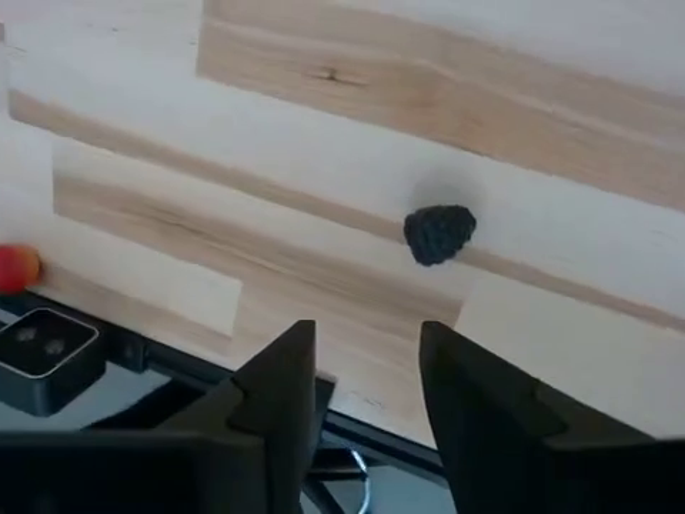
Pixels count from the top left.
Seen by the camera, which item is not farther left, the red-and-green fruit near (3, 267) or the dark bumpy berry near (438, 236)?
the dark bumpy berry
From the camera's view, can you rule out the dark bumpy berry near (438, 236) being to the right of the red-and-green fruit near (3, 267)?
no
